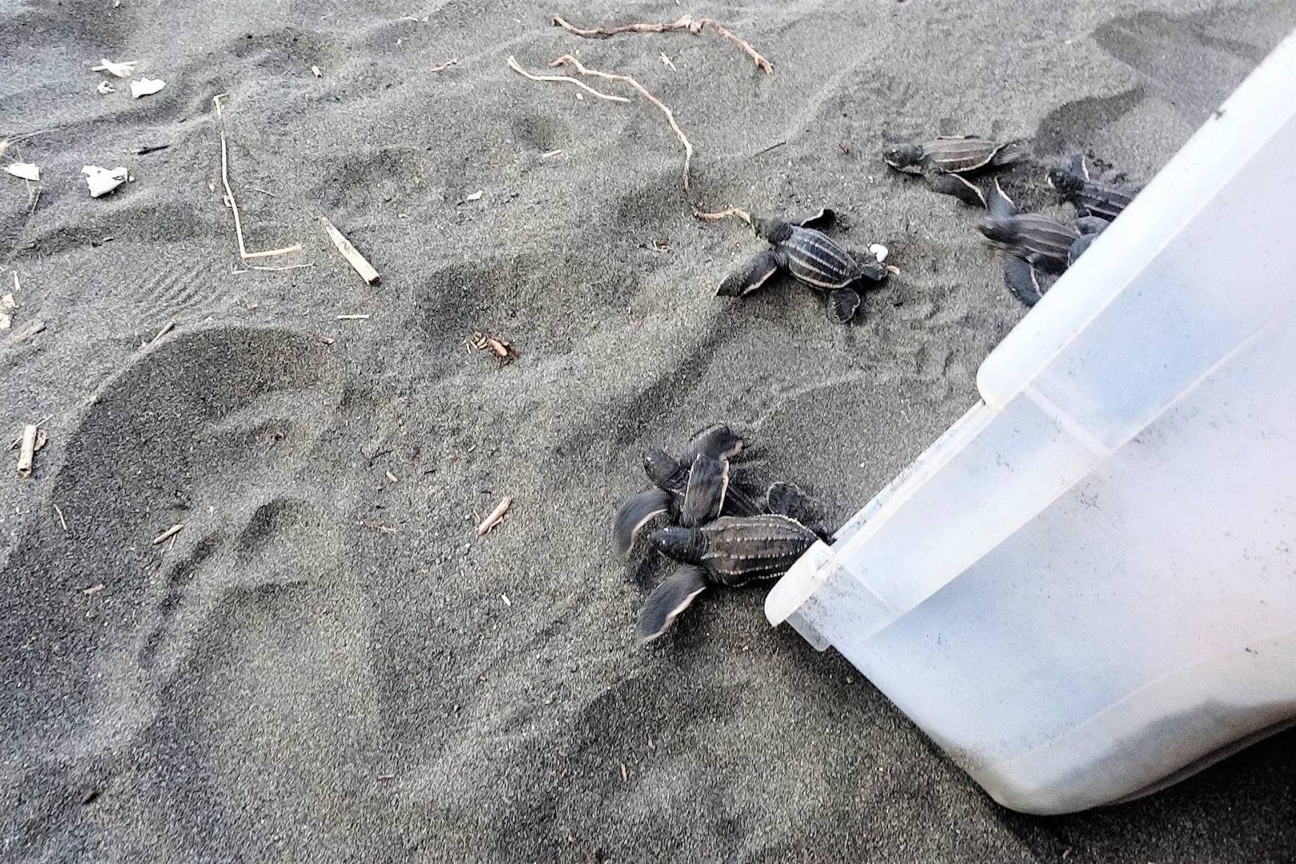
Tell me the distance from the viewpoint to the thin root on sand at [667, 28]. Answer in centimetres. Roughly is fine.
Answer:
55
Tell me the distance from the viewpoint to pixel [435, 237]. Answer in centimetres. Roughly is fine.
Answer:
43
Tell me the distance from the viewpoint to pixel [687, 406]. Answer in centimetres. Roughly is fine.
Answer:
38
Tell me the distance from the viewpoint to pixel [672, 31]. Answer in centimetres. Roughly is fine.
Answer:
55
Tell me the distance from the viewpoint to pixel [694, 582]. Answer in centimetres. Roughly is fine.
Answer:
33
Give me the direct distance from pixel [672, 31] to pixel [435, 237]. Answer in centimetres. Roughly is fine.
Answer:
21
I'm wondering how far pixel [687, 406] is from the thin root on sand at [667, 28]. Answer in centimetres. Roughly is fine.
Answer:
26
